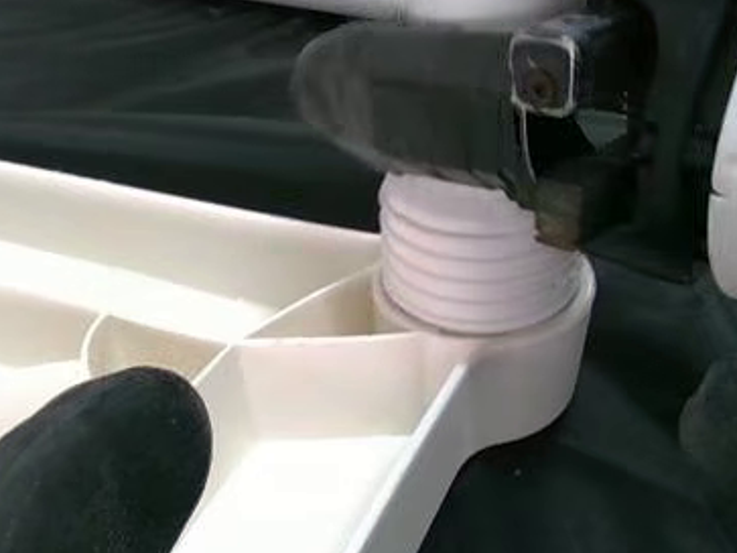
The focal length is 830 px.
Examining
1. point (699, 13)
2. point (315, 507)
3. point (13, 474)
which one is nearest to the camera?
point (13, 474)

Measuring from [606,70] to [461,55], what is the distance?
0.085 ft

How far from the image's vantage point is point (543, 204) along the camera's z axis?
134 millimetres

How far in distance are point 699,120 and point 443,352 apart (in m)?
0.10

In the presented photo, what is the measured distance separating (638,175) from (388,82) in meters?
0.05

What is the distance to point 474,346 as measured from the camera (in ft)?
0.66

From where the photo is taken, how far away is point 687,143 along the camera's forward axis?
120 mm

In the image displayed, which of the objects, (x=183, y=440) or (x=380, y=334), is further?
(x=380, y=334)

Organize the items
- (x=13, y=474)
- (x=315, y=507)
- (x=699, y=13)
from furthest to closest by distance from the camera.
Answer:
(x=315, y=507)
(x=699, y=13)
(x=13, y=474)

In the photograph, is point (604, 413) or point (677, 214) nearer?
point (677, 214)

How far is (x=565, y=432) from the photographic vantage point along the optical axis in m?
0.24

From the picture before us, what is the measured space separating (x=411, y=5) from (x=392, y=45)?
2.2 cm

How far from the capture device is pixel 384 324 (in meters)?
0.22

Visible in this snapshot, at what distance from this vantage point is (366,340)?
20.6 centimetres

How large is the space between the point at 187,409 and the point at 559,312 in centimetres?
13.4

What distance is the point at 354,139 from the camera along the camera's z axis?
6.96 inches

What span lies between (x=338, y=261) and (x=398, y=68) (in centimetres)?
9.3

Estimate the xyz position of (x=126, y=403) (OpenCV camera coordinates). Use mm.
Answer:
(-25, 13, 85)

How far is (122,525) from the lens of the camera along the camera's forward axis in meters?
0.08

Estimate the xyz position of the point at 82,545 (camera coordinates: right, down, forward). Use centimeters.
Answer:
(-2.4, 2.3, 6.8)

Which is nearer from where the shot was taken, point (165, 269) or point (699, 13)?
point (699, 13)

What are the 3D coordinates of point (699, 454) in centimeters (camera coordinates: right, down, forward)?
(4.0, 2.1, 9.7)

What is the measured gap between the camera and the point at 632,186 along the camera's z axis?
12.9 centimetres
